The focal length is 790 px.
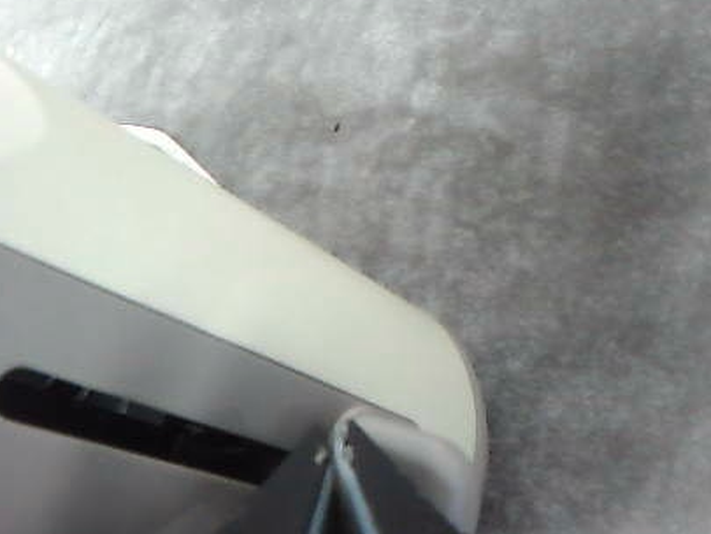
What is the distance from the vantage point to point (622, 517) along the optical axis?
0.179 m

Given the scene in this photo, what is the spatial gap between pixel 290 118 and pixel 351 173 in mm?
47

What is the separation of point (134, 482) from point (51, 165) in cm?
4.6

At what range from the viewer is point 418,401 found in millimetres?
166

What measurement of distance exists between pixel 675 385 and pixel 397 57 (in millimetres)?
154

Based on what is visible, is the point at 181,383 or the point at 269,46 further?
the point at 269,46

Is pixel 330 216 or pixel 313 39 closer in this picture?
pixel 330 216

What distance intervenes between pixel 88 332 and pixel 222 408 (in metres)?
0.026

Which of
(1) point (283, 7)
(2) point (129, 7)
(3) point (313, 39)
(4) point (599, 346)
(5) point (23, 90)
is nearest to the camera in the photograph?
(5) point (23, 90)

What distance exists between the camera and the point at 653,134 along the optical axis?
210 mm

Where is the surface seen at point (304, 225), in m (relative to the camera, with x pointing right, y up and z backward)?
(-0.018, 0.015, -0.280)

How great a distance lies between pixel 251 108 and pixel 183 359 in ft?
0.733

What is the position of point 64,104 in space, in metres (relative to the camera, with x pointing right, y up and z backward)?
(-0.043, 0.024, -0.116)

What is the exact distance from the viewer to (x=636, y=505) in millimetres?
178

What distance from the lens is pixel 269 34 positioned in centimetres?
33.8

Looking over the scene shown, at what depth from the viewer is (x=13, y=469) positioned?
0.100 metres

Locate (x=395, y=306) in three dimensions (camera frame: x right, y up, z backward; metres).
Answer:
(0.009, -0.009, -0.174)

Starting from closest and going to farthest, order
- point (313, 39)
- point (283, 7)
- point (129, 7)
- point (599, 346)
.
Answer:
point (599, 346), point (313, 39), point (283, 7), point (129, 7)

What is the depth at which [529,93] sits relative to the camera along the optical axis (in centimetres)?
24.0

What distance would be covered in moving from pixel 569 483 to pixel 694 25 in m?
0.125

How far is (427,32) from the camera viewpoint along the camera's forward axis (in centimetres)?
27.7

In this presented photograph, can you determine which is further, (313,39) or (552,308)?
(313,39)

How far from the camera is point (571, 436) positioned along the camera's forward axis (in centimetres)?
19.3
